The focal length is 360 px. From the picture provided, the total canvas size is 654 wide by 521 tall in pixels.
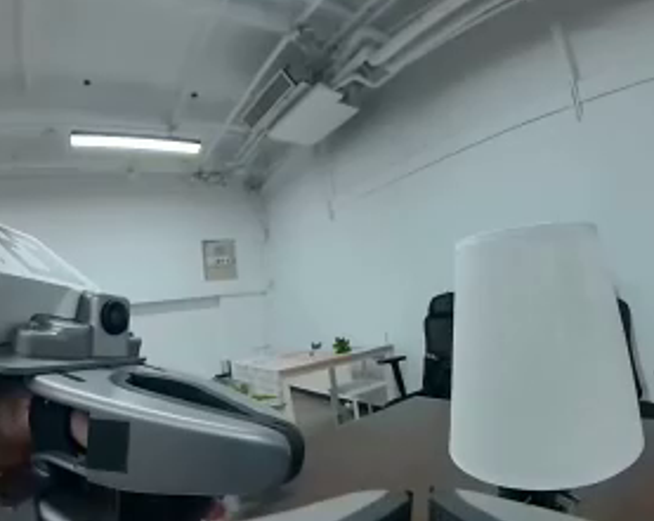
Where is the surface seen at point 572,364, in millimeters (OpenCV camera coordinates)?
(144, 59, 171)

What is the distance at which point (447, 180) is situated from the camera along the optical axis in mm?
2550

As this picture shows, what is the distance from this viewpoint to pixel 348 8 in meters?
2.627

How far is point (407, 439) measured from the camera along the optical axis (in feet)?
2.571

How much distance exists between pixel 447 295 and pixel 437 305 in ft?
0.321

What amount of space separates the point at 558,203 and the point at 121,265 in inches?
190.76

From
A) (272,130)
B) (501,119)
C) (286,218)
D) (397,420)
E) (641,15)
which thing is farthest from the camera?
(286,218)

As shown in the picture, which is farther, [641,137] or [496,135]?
[496,135]

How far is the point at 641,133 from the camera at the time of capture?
54.48 inches

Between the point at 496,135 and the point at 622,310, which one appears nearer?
the point at 622,310

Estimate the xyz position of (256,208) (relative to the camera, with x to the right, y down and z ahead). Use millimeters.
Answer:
(-1057, -774, 5514)

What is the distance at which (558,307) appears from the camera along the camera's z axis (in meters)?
0.182

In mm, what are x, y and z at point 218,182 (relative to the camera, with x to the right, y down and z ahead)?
(-1564, -1119, 5290)

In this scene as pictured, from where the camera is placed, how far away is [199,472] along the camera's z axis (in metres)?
0.114

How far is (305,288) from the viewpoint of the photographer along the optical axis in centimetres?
442.8

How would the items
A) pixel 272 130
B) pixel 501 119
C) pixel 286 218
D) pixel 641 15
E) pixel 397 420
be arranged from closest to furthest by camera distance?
pixel 397 420, pixel 641 15, pixel 501 119, pixel 272 130, pixel 286 218

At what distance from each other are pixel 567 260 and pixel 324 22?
320.1cm

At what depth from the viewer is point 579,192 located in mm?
1688

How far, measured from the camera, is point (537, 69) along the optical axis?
1.929 meters

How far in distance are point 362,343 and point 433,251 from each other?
4.191 feet

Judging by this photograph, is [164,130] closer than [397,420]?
No

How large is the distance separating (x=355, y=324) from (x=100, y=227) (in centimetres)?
350.7

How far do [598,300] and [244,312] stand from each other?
17.309 ft
